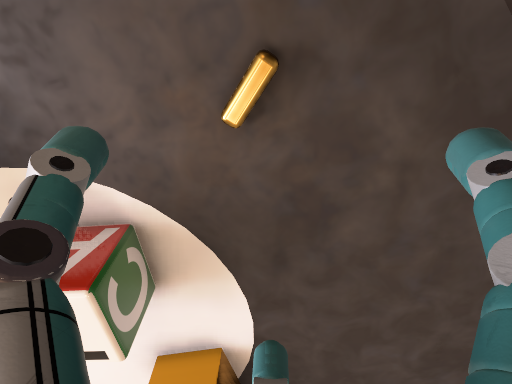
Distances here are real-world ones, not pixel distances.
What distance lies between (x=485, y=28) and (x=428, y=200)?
0.137 m

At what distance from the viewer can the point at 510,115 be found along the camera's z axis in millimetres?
250

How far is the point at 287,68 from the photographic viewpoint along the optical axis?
0.241 metres

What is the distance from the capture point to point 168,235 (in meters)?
0.327

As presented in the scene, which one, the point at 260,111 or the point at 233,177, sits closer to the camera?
the point at 260,111

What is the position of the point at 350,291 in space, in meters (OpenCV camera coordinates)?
(0.101, 0.107, 0.354)

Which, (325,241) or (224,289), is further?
(224,289)

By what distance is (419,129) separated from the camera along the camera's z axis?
259mm

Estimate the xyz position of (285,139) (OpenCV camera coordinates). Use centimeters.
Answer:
(2.4, -4.3, 26.9)

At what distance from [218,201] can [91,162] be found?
21.4 cm

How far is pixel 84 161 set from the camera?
8.8 centimetres

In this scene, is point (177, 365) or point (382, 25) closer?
point (382, 25)

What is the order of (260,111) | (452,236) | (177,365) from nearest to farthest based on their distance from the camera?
(260,111), (452,236), (177,365)

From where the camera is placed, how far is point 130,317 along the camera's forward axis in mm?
300

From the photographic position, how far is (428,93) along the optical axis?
9.65 inches

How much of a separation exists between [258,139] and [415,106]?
0.123m

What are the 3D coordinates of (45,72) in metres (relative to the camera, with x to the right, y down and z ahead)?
(-0.161, -0.091, 0.252)

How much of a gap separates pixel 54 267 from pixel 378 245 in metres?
0.305

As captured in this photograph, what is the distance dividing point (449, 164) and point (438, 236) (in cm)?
25.0

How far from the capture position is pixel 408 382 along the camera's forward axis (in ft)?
1.421

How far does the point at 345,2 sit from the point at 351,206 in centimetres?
16.3

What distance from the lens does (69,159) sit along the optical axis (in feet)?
0.277

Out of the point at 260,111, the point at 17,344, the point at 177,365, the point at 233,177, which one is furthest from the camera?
the point at 177,365
